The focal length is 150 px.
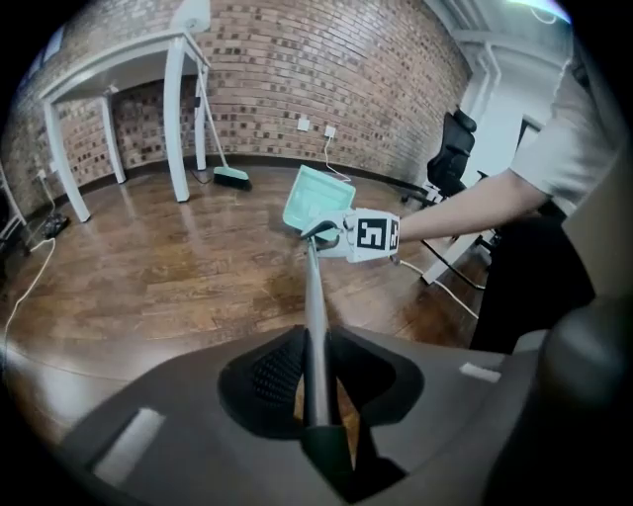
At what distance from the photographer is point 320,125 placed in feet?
3.443

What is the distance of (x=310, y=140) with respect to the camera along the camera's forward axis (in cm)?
112.7

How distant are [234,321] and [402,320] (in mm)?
490

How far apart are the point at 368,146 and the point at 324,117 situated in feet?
1.956

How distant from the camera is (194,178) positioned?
772mm

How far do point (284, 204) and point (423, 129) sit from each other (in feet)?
7.080

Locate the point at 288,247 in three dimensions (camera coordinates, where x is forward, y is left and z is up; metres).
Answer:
(0.539, 0.100, 0.020)

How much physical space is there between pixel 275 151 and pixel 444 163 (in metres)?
1.491

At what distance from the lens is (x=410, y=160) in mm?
1684

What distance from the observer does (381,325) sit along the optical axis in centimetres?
39.8

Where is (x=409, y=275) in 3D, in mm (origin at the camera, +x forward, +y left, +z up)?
(582, -407, -97)

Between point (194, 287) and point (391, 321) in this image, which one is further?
point (391, 321)

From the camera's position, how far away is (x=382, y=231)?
0.740ft

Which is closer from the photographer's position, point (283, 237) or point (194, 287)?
point (194, 287)

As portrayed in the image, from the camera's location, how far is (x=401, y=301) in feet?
1.551

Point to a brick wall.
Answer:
(377,79)

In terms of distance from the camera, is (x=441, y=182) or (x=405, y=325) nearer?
(x=405, y=325)

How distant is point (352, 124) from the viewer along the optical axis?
112.0 cm
